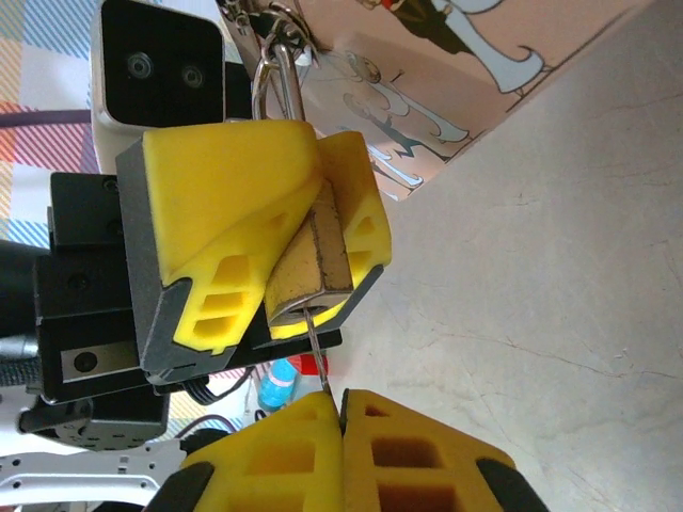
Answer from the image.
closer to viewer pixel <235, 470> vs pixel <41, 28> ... pixel <235, 470>
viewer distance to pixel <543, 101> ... 9 inches
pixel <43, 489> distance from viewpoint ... 15 inches
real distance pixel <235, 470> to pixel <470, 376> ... 9 inches
